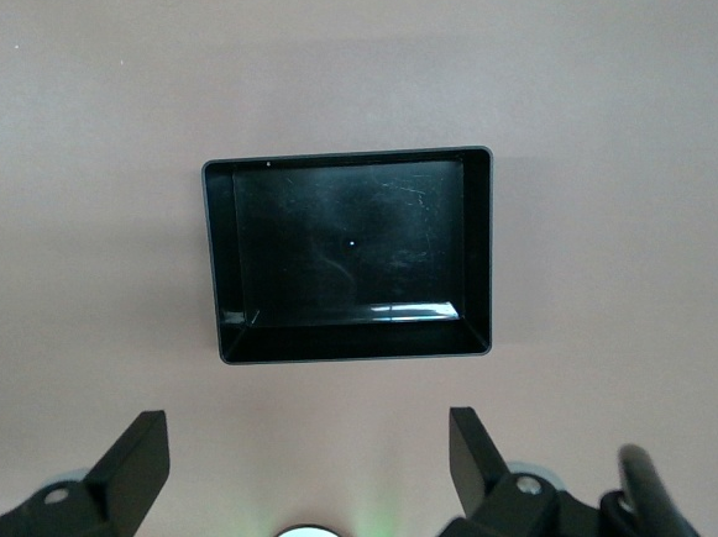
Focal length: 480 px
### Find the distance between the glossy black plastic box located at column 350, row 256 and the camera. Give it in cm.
It's roughly 63.5 centimetres from the lens.

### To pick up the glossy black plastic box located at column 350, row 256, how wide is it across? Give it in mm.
Probably around 329 millimetres.

